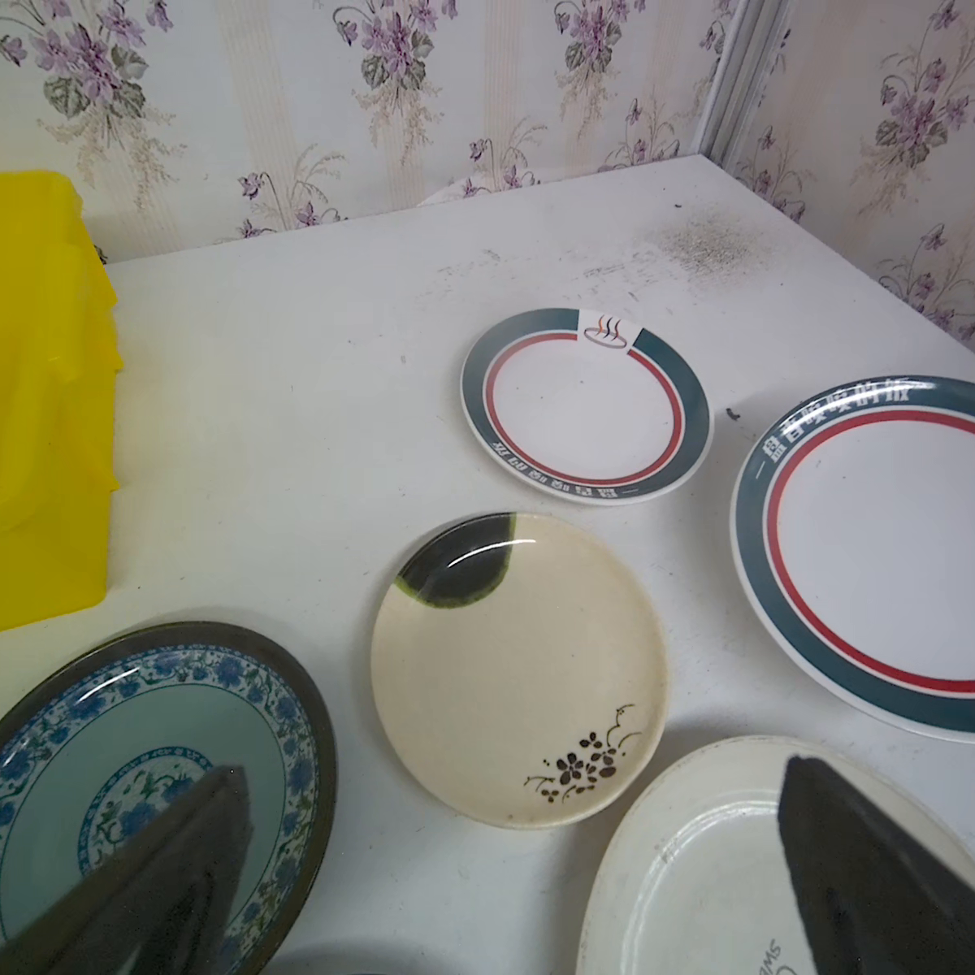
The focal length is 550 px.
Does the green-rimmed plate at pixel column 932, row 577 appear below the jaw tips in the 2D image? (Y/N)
N
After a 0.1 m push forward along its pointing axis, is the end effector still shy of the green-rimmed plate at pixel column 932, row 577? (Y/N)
Y
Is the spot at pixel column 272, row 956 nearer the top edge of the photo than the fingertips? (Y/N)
N
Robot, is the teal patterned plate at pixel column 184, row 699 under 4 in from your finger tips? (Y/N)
N
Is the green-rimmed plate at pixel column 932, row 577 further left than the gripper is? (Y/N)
N
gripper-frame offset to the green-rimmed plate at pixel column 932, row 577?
0.214 m to the right / 0.079 m down / 0.165 m forward
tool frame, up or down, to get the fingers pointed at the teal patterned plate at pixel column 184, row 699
down
